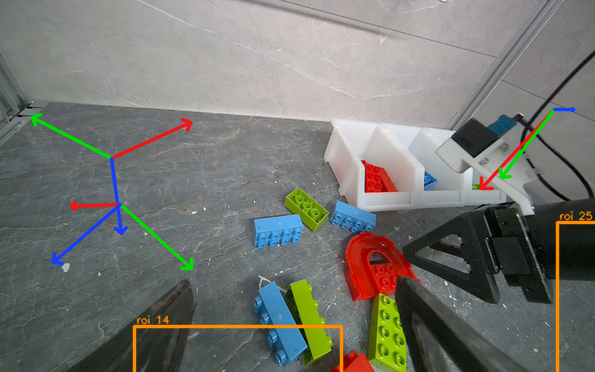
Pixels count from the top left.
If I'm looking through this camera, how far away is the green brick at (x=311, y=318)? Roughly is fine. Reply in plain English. Its depth is about 21 cm.
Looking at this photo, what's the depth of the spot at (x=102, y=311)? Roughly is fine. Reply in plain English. Around 20 cm.
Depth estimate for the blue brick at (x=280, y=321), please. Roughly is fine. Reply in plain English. 20 cm from the camera.
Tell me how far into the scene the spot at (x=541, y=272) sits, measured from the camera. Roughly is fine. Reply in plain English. Depth: 15 cm.
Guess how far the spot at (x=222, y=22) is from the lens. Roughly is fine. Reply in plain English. Around 41 cm.
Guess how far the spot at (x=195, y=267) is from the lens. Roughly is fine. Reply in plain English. Maybe 24 cm.
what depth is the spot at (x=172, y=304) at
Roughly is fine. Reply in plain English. 9 cm, roughly.
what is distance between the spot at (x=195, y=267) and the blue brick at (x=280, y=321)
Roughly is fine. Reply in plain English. It's about 12 cm.
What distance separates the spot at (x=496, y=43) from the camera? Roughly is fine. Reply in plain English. Its depth is about 62 cm.
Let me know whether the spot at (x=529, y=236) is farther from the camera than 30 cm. No.
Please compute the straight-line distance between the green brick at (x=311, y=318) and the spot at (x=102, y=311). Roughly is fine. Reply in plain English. Looks like 20 cm.
